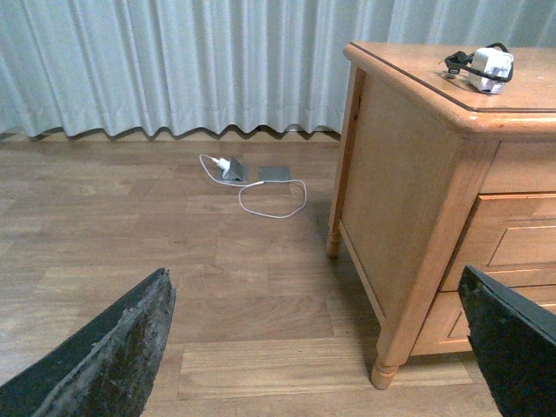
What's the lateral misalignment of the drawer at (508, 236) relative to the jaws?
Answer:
27.6 cm right.
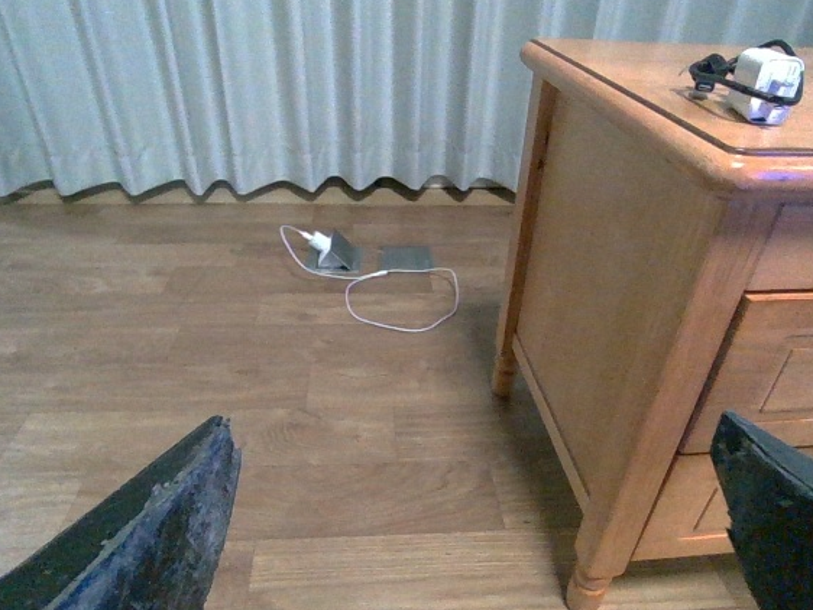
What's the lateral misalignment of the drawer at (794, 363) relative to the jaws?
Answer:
27.6 cm right.
